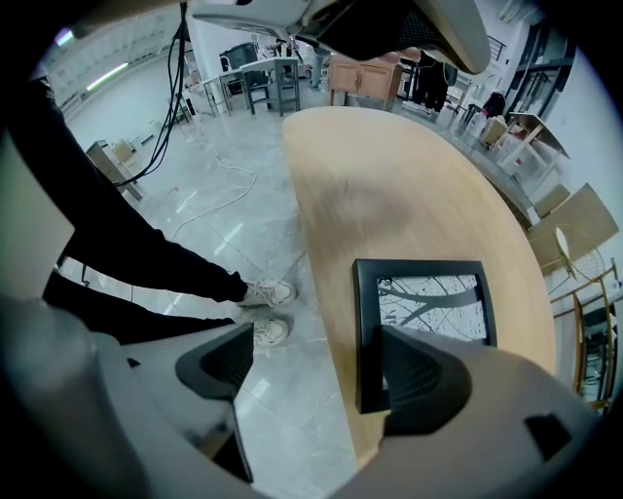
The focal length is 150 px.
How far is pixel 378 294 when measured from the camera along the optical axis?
0.345ft

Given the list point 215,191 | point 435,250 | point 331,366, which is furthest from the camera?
point 215,191

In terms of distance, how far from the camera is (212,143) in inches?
44.84

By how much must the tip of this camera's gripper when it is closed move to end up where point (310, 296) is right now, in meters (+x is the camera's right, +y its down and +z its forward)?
(-0.005, 0.120, 0.458)

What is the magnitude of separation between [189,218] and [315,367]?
3.379 ft

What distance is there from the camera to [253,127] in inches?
49.30

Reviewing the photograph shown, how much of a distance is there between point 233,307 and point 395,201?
2.114 feet

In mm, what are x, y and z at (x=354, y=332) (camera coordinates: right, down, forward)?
(32, 62, 103)

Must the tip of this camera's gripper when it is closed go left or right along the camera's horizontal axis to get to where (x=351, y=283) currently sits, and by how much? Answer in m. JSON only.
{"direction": "right", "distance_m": 0.040}

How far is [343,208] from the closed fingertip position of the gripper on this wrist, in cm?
12.1

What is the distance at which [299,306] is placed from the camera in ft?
1.802

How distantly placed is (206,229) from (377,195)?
85.2cm

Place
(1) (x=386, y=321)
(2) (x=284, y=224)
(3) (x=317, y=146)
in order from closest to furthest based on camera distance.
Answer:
(1) (x=386, y=321) < (3) (x=317, y=146) < (2) (x=284, y=224)

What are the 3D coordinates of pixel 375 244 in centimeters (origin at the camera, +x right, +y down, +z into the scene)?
(6.1, -0.8, 13.8)

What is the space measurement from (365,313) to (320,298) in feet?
0.121

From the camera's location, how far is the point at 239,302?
1.616ft

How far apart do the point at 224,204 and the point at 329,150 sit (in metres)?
0.793

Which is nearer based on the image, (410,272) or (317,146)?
(410,272)

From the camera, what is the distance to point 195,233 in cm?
69.4

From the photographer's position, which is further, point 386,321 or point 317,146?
point 317,146

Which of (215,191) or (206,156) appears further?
(206,156)

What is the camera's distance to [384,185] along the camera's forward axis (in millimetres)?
177

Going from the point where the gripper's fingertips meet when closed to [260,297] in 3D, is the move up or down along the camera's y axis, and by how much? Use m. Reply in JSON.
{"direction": "down", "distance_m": 0.103}

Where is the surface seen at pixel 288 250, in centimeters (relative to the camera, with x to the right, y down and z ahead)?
(-10.8, -0.7, 64.6)

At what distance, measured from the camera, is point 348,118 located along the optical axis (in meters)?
0.307

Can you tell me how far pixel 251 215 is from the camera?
732mm

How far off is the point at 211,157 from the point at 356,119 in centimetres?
132.1
